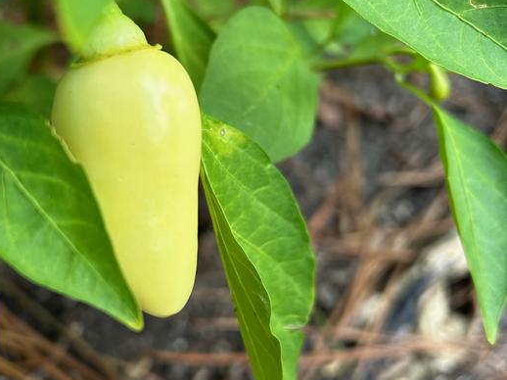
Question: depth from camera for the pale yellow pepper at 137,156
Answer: 255 mm.

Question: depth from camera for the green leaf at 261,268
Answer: 288 mm.

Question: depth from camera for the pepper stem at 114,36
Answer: 259 mm.

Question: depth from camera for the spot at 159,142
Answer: 255 mm.

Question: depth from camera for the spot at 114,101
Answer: 253 mm.

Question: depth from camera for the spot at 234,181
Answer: 286 mm.

